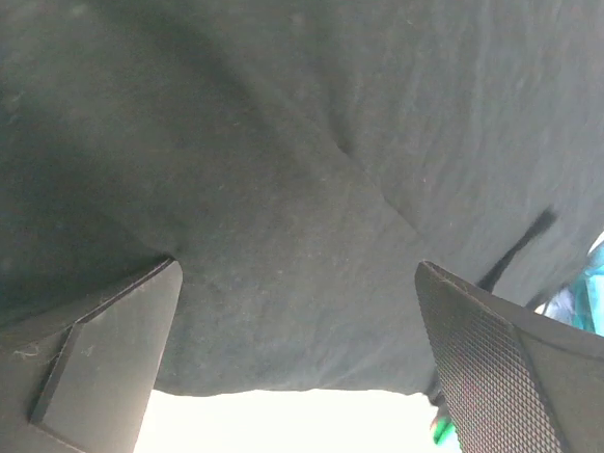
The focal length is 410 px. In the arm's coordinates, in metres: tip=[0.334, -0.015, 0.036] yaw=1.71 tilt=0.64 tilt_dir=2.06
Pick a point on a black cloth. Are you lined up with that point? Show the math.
Black cloth: at (301, 131)
Where the gripper would land if it went straight down: (257, 230)
Gap right in the picture ≈ 0.021 m
Gap up in the picture ≈ 0.039 m
Picture right, in the arm's axes = (cos(yaw), sin(yaw)) = (cos(1.71), sin(1.71)) = (-0.139, 0.990)
Picture up, in the arm's axes = (-sin(yaw), cos(yaw)) = (-0.990, -0.139)
Move = gap right × picture right + gap up × picture up = 0.021 × (-0.139, 0.990) + 0.039 × (-0.990, -0.139) = (-0.042, 0.015) m
Target = tip + move = (0.334, -0.015) + (-0.042, 0.015) = (0.292, 0.000) m
Distance to move = √((-0.042)² + 0.015²) = 0.045 m
Lined up (within 0.02 m)? 0.045 ≥ 0.02, so no
